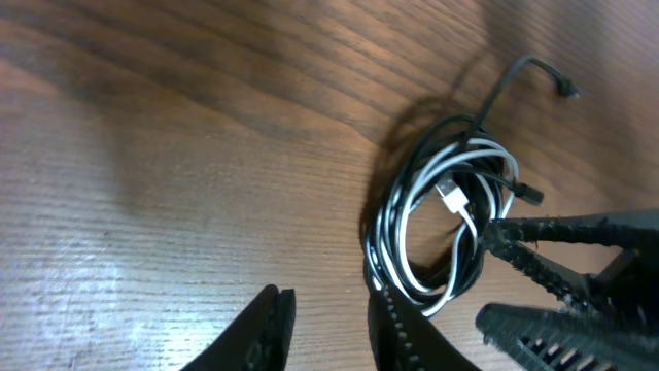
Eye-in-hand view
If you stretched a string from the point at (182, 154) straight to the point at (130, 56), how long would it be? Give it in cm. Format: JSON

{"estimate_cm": 4.5}

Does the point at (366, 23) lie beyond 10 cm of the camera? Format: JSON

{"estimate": true}

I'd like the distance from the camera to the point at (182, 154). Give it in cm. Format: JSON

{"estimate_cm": 15.2}

